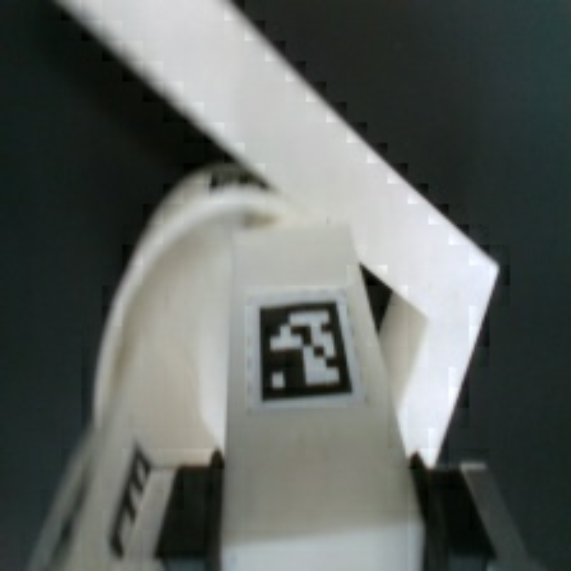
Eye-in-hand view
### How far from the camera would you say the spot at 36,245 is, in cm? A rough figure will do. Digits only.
16

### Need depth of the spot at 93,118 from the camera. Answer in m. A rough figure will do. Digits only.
0.15

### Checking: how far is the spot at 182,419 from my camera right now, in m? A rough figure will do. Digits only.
0.13

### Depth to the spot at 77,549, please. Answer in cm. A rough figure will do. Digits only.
9

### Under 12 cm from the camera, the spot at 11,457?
No

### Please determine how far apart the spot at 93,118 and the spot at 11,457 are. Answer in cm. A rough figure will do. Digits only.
9

